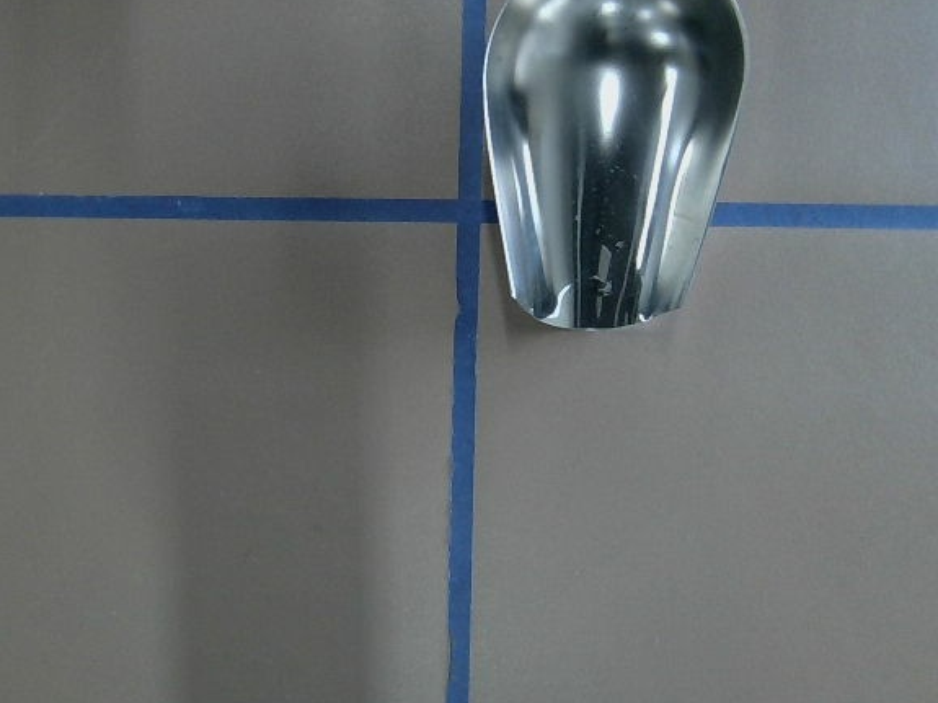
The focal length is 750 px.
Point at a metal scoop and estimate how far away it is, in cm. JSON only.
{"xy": [614, 137], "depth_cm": 28.8}
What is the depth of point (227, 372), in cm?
32.7
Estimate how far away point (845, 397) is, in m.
0.315
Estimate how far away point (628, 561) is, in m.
0.320
